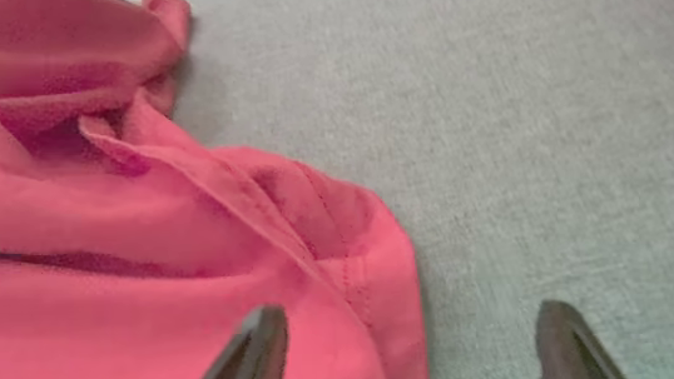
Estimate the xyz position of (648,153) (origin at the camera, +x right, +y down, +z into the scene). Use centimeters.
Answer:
(8.4, -1.0, 16.1)

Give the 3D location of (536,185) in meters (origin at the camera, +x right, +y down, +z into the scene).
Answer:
(0.055, -0.001, 0.166)

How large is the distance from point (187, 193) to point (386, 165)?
2.31 inches

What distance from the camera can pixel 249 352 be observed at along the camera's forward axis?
0.094 m

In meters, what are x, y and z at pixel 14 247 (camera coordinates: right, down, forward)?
(-0.090, 0.017, 0.182)

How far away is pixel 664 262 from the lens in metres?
0.137

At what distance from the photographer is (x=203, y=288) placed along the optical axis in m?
0.162

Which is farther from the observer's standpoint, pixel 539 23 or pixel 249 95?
pixel 249 95

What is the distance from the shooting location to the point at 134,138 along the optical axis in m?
0.216

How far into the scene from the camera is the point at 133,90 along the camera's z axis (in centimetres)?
24.4

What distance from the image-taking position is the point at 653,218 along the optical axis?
0.481 ft

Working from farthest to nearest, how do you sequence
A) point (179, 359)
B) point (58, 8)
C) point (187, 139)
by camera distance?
point (58, 8) > point (187, 139) > point (179, 359)

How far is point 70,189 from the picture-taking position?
0.185 metres

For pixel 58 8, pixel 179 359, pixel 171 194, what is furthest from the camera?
pixel 58 8

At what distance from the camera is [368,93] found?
22.1cm

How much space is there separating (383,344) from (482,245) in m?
0.039

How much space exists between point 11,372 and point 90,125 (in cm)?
8.9

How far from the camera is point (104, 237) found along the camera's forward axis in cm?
17.5

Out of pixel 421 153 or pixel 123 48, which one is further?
pixel 123 48

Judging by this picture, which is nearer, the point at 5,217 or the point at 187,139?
the point at 5,217

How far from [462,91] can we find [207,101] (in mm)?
102

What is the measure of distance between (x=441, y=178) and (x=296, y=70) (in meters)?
0.092

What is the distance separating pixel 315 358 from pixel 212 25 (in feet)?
0.713
